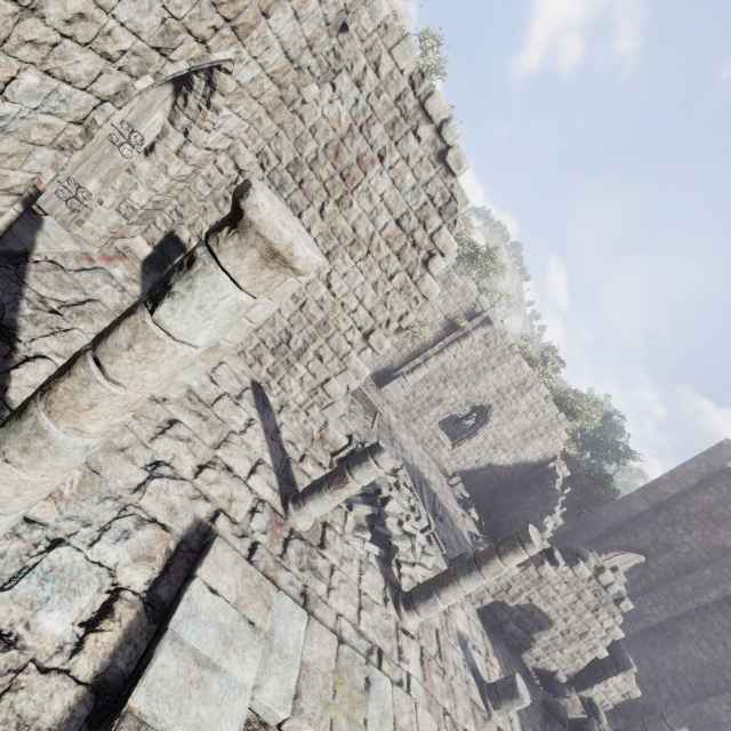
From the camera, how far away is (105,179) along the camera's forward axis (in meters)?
6.21

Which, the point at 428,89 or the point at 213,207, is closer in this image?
the point at 428,89

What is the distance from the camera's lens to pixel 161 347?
2197mm

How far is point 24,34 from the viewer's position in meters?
3.19

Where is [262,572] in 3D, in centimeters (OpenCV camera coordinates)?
(-157, 315, 555)

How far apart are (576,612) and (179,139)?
1610 centimetres

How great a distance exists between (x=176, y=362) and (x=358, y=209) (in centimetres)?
659

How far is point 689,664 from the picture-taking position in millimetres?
17734

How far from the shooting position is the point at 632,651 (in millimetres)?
19172

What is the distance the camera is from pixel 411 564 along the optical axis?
9406mm

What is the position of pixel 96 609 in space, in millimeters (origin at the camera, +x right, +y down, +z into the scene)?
(-2655, 2407, 3607)

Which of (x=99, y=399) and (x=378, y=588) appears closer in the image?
(x=99, y=399)

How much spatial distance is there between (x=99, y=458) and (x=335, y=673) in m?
4.27

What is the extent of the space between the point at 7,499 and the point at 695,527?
29.2 meters

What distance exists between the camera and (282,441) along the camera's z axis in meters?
8.32

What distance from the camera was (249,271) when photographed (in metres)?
2.05

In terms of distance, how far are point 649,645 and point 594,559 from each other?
14.0m

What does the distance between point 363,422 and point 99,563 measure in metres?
10.3

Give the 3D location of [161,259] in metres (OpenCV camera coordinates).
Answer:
(-4.58, -2.37, 8.20)

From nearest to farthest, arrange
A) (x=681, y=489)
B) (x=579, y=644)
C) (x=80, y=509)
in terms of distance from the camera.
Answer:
1. (x=80, y=509)
2. (x=579, y=644)
3. (x=681, y=489)

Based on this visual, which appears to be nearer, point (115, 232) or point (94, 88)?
point (94, 88)

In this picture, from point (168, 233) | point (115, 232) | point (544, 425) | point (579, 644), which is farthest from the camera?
point (544, 425)

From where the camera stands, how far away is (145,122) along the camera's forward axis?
5.96m
